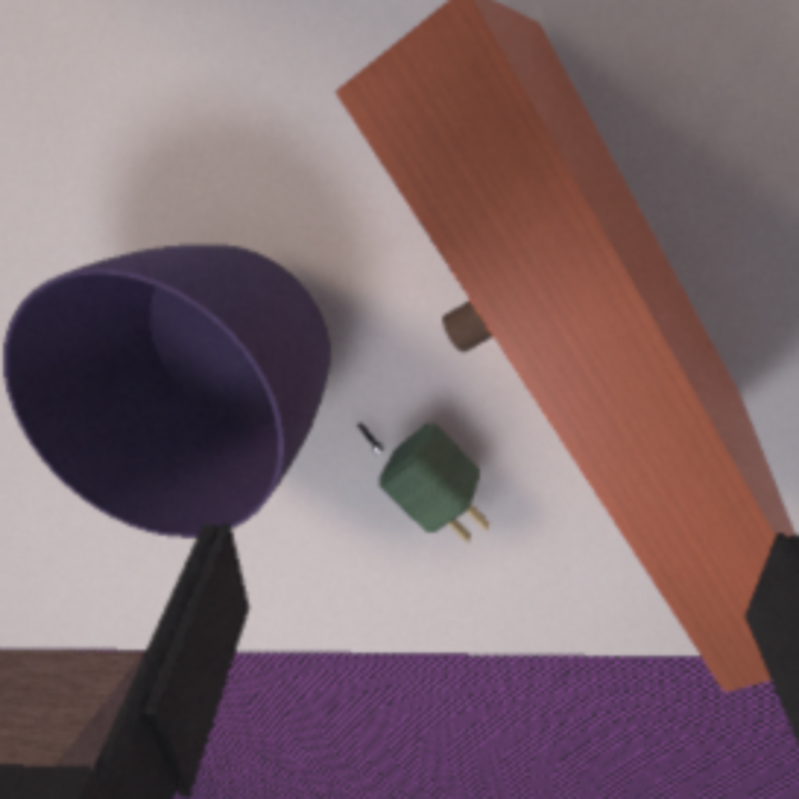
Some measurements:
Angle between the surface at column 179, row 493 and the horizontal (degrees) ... 85
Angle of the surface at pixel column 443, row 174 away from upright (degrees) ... 90
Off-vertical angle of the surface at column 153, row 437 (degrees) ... 9
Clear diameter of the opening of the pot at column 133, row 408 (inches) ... 5
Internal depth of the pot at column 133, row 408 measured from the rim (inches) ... 3
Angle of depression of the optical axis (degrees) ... 59
